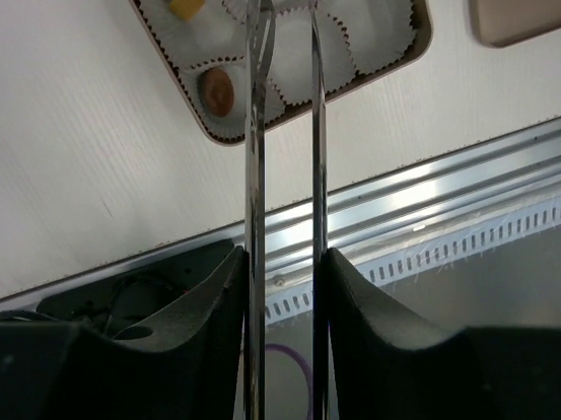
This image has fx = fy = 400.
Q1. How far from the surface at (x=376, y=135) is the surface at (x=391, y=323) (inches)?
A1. Estimated: 12.3 in.

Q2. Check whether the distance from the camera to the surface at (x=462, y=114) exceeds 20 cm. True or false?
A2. true

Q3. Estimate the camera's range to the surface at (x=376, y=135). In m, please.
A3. Estimated at 0.370 m.

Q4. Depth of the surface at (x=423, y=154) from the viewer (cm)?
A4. 38.5 cm or so.

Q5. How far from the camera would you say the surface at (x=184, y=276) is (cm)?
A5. Approximately 39.5 cm.

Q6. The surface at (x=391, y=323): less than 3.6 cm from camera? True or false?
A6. false

